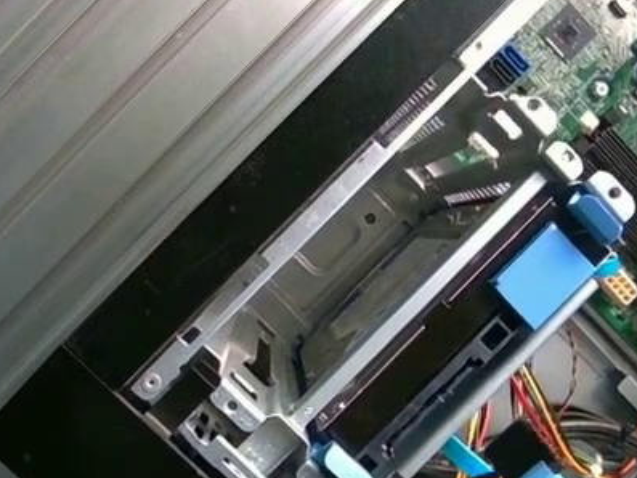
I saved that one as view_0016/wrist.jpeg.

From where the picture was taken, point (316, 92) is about 6.7 inches away.
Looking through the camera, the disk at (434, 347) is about 7.7 inches away.
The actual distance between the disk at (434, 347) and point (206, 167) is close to 7.6 inches.
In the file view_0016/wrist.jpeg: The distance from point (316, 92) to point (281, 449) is 4.2 inches.
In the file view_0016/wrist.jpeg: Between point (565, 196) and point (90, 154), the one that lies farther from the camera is point (90, 154).
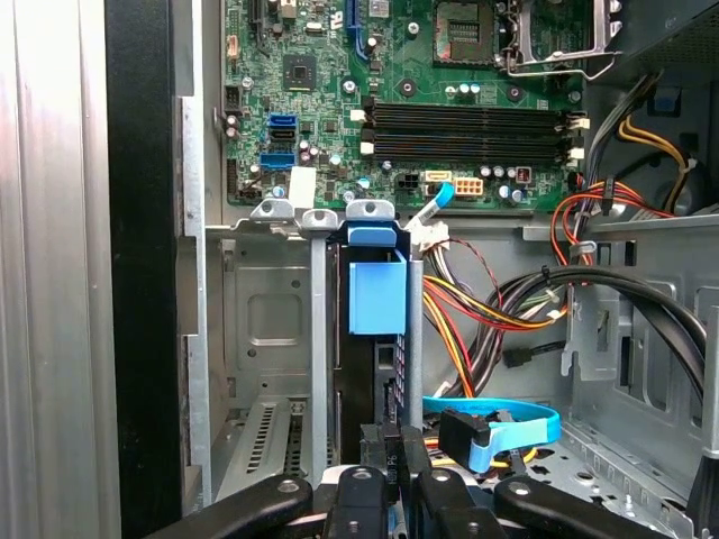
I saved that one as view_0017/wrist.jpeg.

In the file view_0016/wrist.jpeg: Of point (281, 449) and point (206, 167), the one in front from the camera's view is point (281, 449).
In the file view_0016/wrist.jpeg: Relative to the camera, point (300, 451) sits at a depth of 7.5 inches.
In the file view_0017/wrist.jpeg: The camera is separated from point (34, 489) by 12.2 inches.
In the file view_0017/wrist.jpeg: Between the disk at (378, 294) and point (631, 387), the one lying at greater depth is point (631, 387).
